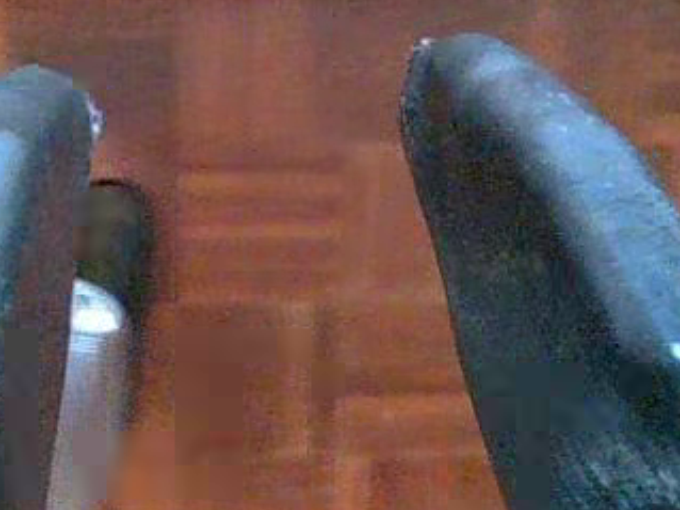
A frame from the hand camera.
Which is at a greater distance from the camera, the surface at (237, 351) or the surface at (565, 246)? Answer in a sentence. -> When the surface at (237, 351) and the surface at (565, 246) are compared by camera distance, the farther is the surface at (237, 351).
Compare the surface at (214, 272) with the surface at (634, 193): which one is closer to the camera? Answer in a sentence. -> Between the surface at (214, 272) and the surface at (634, 193), the one closer to the camera is the surface at (634, 193).
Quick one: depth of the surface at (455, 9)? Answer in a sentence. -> The surface at (455, 9) is at a depth of 68.3 centimeters.
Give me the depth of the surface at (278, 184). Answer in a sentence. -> The photo places the surface at (278, 184) at a depth of 68.3 centimeters.
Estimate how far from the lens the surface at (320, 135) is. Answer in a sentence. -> From the lens, the surface at (320, 135) is about 68.0 centimeters away.
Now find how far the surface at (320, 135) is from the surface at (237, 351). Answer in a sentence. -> The distance separating the surface at (237, 351) and the surface at (320, 135) is roughly 18.8 centimeters.
